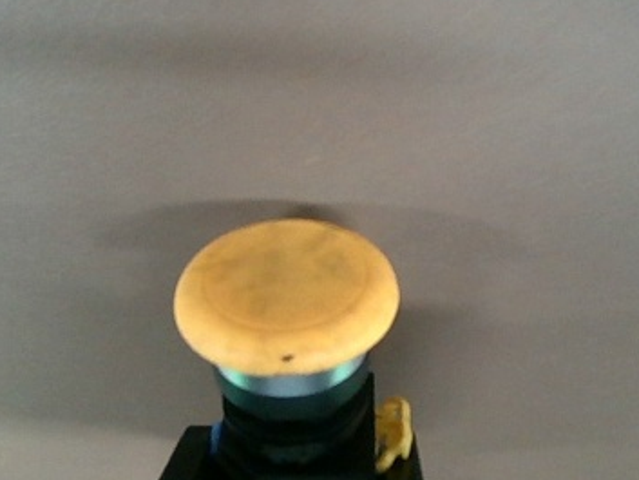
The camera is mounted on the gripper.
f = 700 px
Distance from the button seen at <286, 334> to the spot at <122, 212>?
Approx. 0.052 meters
